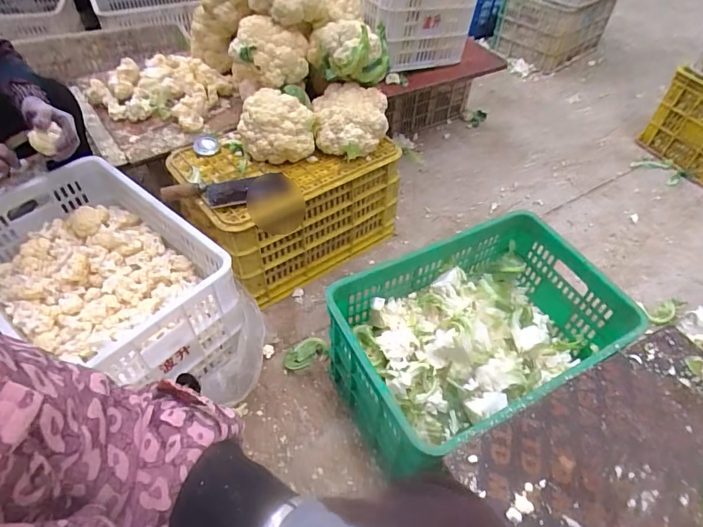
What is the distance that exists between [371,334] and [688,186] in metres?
1.464

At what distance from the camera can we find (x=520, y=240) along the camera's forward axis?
3.397 ft

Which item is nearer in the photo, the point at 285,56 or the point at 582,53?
the point at 285,56

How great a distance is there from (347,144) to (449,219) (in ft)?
1.648

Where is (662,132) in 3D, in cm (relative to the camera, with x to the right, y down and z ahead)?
(120.4, -50.8, 168.9)

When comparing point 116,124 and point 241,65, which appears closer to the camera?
point 241,65

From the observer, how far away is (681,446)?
0.663 meters

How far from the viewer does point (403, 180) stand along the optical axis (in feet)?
4.949

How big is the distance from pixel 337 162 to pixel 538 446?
761mm

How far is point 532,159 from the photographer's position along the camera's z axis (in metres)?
1.649

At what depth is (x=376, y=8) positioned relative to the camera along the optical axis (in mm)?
1387

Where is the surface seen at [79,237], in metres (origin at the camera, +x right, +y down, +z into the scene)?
(-0.628, -0.060, 1.048)

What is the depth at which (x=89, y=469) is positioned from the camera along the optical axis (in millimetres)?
272

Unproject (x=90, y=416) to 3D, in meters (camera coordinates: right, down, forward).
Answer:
(-0.168, 0.099, 0.292)

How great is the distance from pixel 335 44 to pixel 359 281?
1.983 ft

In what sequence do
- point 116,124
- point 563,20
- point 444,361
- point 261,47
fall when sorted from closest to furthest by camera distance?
1. point 444,361
2. point 261,47
3. point 116,124
4. point 563,20

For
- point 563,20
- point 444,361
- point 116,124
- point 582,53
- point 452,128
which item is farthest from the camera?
point 582,53

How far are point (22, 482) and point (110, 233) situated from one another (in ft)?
3.103

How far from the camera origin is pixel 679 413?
0.698m

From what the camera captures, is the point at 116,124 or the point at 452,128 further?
the point at 452,128

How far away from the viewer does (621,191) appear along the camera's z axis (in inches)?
61.83

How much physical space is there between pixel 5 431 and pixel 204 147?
3.432 feet

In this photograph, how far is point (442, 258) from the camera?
0.953 metres
